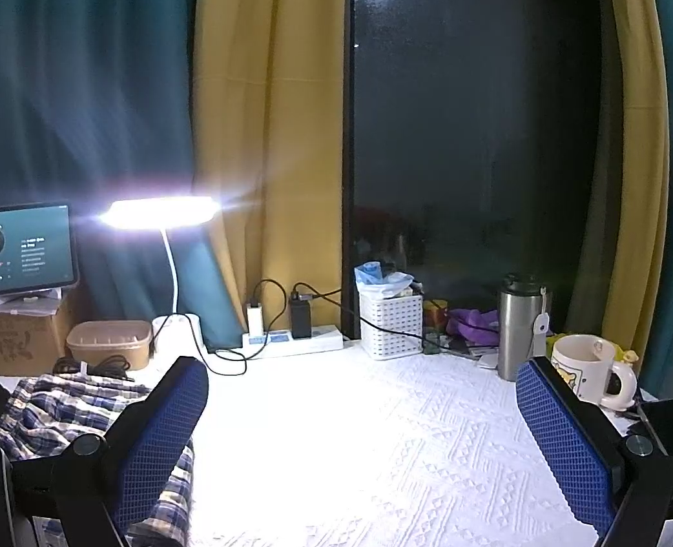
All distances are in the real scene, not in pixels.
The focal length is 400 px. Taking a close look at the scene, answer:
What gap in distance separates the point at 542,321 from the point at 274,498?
0.44 meters

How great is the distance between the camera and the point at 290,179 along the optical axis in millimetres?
681

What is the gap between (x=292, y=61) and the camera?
605 millimetres

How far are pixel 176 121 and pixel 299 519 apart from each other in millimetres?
567

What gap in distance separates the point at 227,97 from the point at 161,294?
383mm

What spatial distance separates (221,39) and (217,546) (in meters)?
0.67

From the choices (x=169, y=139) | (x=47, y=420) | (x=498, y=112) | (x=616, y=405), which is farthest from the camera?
(x=498, y=112)

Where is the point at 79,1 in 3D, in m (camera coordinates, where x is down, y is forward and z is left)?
(-0.486, 0.488, 0.488)

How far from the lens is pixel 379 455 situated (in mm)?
449

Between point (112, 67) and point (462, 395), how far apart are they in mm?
817

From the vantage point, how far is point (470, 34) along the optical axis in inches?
28.82

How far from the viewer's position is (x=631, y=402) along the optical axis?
414mm

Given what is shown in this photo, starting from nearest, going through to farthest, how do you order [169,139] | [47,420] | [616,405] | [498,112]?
[47,420] < [616,405] < [169,139] < [498,112]

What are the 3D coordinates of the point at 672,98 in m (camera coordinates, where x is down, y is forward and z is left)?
(-0.389, 0.593, -0.758)

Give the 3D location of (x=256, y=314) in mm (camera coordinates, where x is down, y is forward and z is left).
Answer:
(79, 752, 153)

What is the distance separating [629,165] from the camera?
0.65m

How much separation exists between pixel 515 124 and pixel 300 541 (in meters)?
0.88

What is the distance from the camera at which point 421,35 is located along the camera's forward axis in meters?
0.72

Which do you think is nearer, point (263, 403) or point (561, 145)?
point (263, 403)

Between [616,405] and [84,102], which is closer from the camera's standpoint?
[616,405]

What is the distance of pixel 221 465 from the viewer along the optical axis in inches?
16.91

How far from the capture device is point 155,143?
1.898 feet

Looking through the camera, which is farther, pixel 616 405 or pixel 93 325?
pixel 93 325
